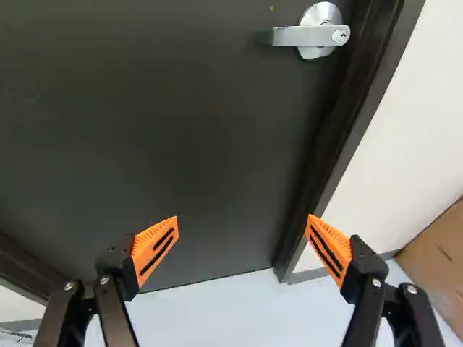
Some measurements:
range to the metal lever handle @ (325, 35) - 0.257 m
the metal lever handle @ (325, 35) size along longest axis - 0.146 m
